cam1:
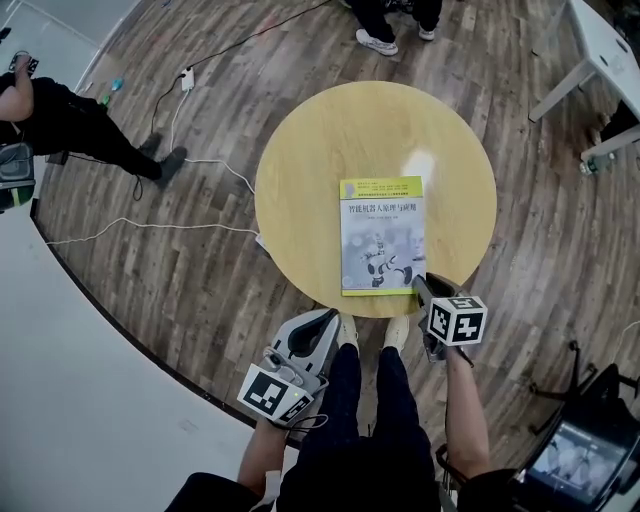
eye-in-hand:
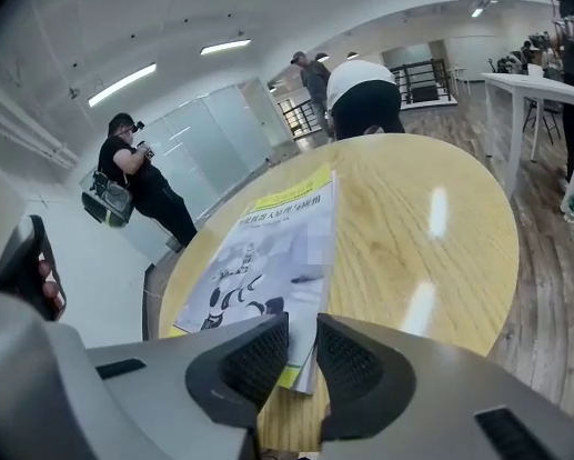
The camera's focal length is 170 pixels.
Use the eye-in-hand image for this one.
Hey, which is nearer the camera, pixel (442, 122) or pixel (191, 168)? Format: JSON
{"result": "pixel (442, 122)"}
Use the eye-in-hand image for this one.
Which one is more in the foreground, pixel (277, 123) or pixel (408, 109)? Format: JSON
{"result": "pixel (408, 109)"}
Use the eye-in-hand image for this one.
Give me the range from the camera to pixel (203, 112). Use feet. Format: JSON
{"result_ft": 11.2}
